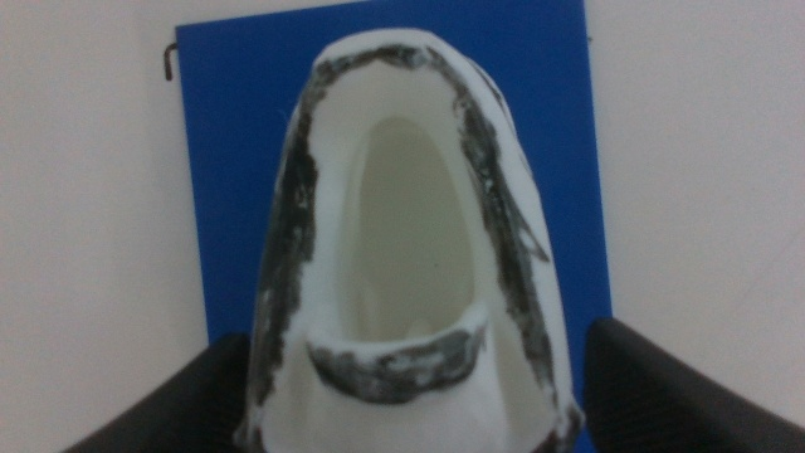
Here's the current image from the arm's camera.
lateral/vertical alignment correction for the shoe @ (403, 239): Left by 0.4 cm; up by 2.8 cm.
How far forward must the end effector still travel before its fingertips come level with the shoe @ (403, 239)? About 0.7 cm.
